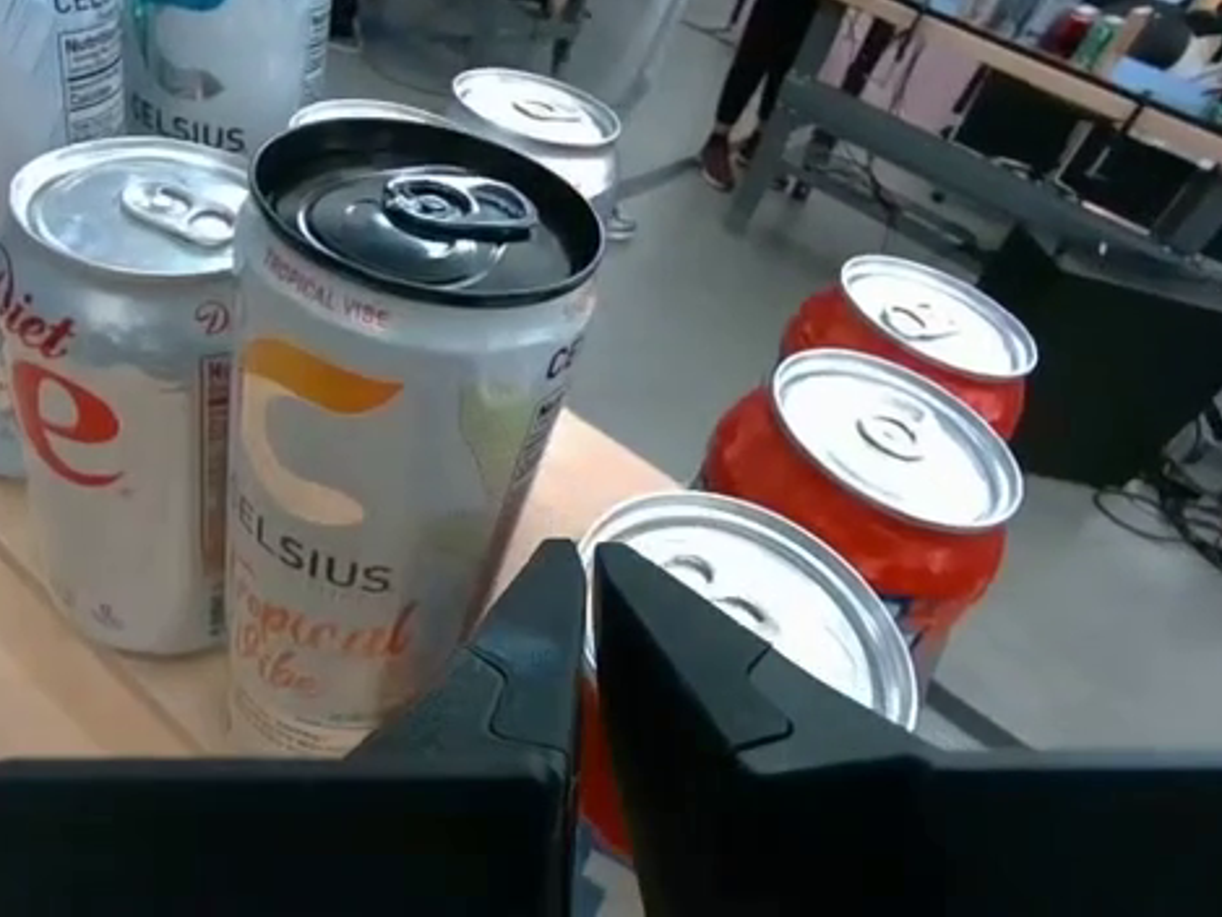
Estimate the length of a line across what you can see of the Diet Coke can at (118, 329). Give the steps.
True span ≈ 12.4 cm
Edges: (102, 641), (129, 139)
Apparent span = √((129 − 102)² + (641 − 139)²) = 503 px
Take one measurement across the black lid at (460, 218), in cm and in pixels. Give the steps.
True span ≈ 5.2 cm
Edges: (253, 182), (602, 243)
Apparent span = √((602 − 253)² + (243 − 182)²) = 354 px
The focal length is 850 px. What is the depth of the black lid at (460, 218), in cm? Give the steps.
Depth = focal length × true span ÷ apparent span = 850 × 5.2 ÷ 354 = 12.5 cm
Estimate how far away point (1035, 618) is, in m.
1.816
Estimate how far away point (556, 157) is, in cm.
24.9
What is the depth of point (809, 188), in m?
3.290
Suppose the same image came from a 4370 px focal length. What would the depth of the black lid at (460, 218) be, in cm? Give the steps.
Depth = focal length × true span ÷ apparent span = 4370 × 5.2 ÷ 354 = 64.2 cm
